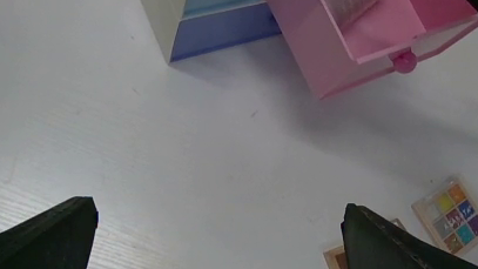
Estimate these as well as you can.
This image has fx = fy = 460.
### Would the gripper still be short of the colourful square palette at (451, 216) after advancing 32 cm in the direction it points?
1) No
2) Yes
1

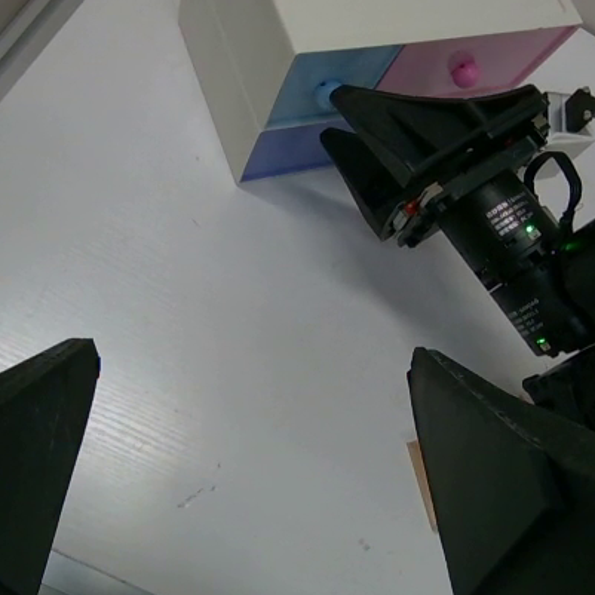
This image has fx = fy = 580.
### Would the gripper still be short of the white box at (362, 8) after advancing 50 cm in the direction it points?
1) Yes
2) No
2

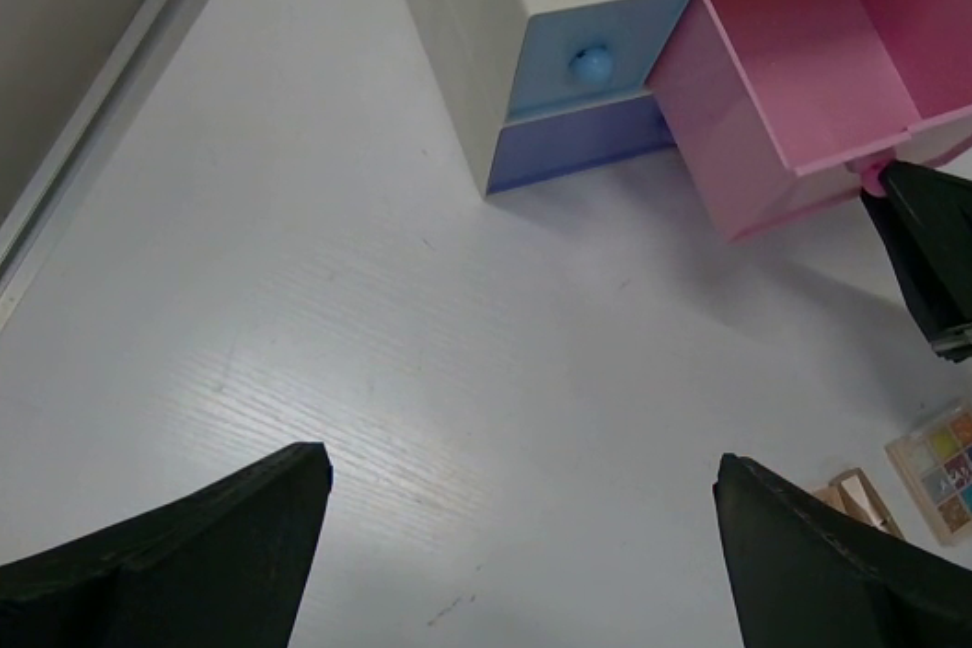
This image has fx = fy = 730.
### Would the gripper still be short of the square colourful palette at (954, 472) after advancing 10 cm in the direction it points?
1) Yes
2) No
1

